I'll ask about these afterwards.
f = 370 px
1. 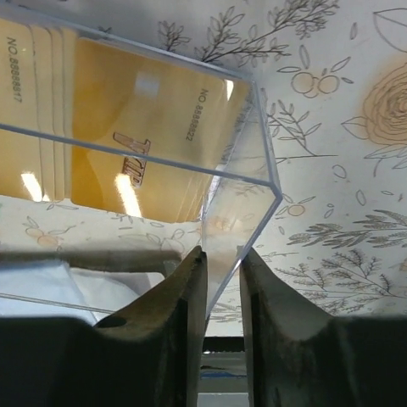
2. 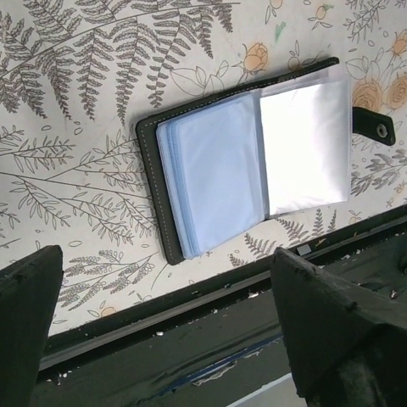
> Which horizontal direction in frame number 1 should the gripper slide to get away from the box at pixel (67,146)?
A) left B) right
B
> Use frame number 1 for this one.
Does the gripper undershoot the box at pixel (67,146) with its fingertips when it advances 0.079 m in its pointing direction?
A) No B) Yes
A
